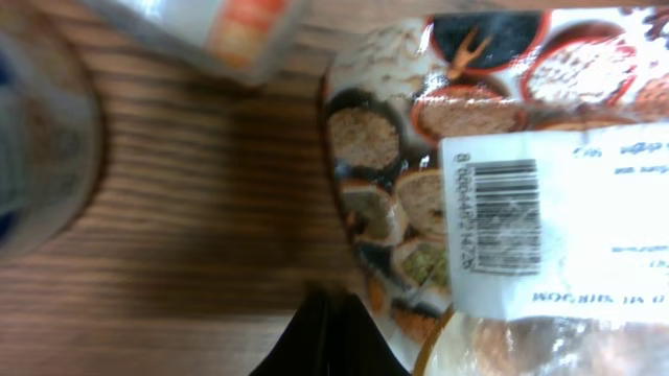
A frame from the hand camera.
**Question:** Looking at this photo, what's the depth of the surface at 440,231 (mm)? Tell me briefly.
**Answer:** Relative to the camera, the surface at 440,231 sits at a depth of 77 mm.

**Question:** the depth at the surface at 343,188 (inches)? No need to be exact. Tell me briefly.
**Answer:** In camera coordinates, the surface at 343,188 has a depth of 3 in.

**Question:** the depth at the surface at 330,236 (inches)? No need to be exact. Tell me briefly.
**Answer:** Looking through the camera, the surface at 330,236 is about 4 in away.

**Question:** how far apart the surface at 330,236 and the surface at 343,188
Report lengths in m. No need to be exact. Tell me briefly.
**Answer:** The Euclidean distance from the surface at 330,236 to the surface at 343,188 measures 0.02 m.

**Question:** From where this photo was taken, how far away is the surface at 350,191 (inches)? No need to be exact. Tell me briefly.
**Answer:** The surface at 350,191 sits 3 in from the camera.

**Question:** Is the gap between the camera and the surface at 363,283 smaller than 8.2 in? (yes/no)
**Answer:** yes

